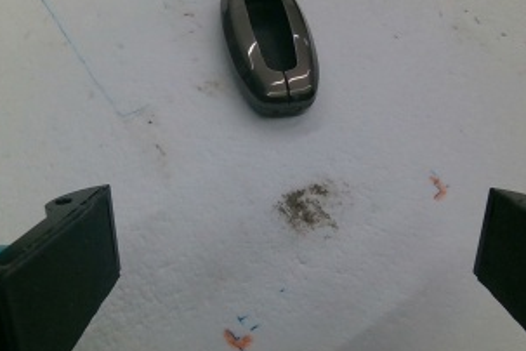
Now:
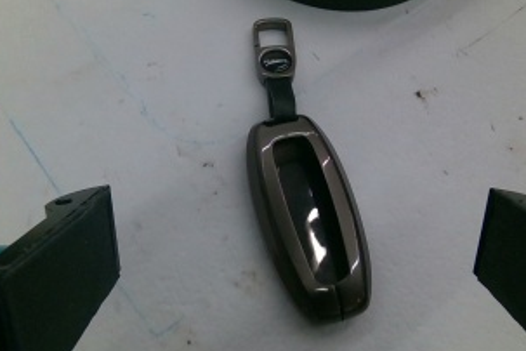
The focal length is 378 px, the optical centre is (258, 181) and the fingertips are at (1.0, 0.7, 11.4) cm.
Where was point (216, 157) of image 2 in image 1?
[196, 10]
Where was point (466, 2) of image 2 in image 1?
out of view
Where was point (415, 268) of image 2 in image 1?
[362, 92]
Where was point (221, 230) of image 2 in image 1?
[192, 54]
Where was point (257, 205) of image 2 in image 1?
[228, 39]
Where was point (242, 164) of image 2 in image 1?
[217, 15]
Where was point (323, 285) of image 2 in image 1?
[274, 76]
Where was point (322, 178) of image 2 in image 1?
[282, 9]
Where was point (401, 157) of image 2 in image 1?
[358, 24]
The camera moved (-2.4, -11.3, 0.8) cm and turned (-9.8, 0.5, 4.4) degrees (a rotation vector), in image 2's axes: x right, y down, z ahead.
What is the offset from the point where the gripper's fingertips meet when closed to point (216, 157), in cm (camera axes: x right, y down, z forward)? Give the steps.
Match in image 1: (196, 10)
Lens distortion: small
With the camera's turn undone = (196, 10) rotated by (9.8, -0.5, -4.4) degrees = (169, -69)
Disparity in y = -69 − 157 = -226 px
Pixels from centre = -69 − 181 = -250 px
Depth = (focal length × move down − pixels from centre × move ahead) / disparity = (378 × (-11.3) − (-250) × 0.8) / (-226) = (-4271.4 − (-200)) / (-226) = -4071.4 / (-226) = 18.0 cm
Right of the camera = (x − centre x) × depth / focal length = (216 − 258) × 18.0 / 378 = -2.0 cm
Down from the camera = (y − centre y) × depth / focal length = (157 − 181) × 18.0 / 378 = -1.1 cm
From the fingertips = (right, down, depth) − fingertips = (-2.0, -1.1, 18.0) − (1.0, 0.7, 11.4) = (-3.0, -1.8, 6.6) cm
Is that point where the fingertips would close? no
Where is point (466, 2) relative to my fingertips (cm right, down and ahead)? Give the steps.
Match in image 1: out of view, so can't triangulate
Depth by eye ≈ 22.1 cm
Right of the camera = (x − centre x) × depth / focal length = (466 − 258) × 22.1 / 378 = 12.2 cm
Down from the camera = (y − centre y) × depth / focal length = (2 − 181) × 22.1 / 378 = -10.5 cm
From the fingertips = (right, down, depth) − fingertips = (12.2, -10.5, 22.1) − (1.0, 0.7, 11.4) = (11.2, -11.2, 10.7) cm
Is that point where the fingertips would close? no
